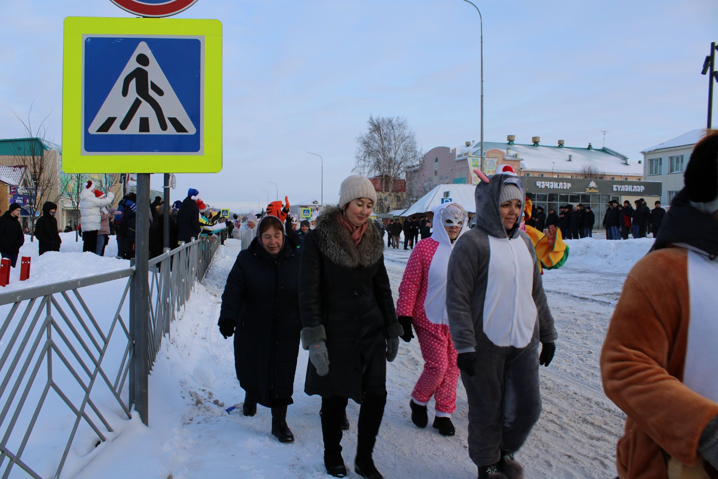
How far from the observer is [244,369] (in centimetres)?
399

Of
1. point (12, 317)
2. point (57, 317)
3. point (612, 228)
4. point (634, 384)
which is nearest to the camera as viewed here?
point (634, 384)

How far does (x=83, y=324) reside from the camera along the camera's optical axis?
9.54 ft

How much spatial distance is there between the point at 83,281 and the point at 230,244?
28748 mm

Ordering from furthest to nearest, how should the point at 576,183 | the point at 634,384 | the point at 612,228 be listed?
the point at 576,183, the point at 612,228, the point at 634,384

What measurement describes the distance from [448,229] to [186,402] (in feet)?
8.71

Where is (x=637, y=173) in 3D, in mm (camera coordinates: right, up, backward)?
(37426, 8911, -66562)

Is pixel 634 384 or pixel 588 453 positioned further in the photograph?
pixel 588 453

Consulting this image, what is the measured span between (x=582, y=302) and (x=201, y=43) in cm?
860

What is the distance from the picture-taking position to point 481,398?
2.92 meters

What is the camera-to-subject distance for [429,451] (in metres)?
3.60

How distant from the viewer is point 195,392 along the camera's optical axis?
4.43m

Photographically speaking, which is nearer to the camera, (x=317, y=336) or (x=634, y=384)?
(x=634, y=384)

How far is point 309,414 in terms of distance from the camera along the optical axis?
4.32m

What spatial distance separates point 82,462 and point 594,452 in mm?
3317

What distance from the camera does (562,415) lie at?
14.0 feet

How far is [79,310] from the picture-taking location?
2.93 metres

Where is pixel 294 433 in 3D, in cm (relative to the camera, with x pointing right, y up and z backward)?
(-51, -152, -388)

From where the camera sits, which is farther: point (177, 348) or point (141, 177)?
point (177, 348)

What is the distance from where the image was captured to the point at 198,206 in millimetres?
11961

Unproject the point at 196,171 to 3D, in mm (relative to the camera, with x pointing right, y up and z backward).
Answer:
(-1013, 421, -3092)

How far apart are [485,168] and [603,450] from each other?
25842mm

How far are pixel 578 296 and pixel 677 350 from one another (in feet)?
30.8
